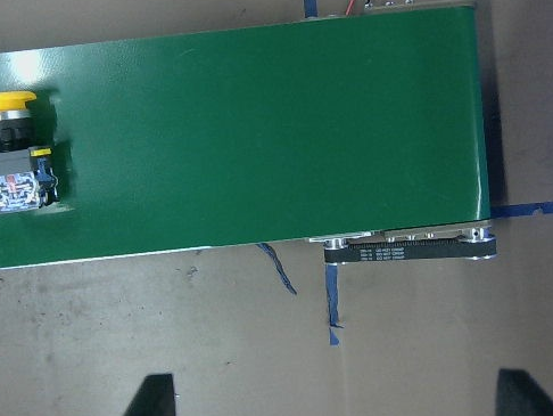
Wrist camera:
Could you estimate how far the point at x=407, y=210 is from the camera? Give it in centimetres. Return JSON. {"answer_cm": 37.3}
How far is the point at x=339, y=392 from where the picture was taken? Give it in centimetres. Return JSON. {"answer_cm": 46.1}
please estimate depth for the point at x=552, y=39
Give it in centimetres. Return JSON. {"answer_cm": 42.8}
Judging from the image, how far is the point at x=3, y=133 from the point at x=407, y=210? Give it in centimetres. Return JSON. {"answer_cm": 28.1}
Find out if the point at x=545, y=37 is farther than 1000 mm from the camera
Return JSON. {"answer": false}
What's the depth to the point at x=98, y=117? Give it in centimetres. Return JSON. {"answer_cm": 37.5}
